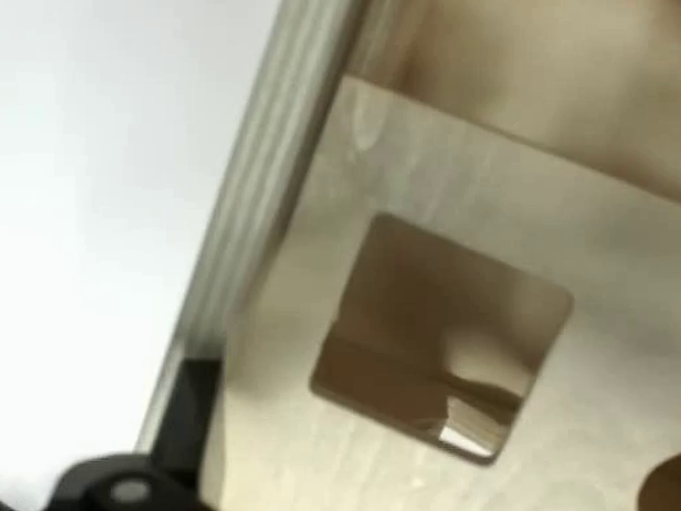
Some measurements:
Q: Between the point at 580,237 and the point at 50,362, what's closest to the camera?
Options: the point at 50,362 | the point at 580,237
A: the point at 580,237
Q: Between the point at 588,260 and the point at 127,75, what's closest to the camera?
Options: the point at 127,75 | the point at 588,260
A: the point at 588,260
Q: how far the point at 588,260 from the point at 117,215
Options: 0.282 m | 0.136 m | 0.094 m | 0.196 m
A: 0.196 m
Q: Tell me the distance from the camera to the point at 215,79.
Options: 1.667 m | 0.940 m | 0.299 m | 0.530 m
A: 0.299 m
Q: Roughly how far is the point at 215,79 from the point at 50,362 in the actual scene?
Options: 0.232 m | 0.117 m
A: 0.117 m
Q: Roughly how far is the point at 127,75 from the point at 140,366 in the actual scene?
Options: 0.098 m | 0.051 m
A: 0.098 m
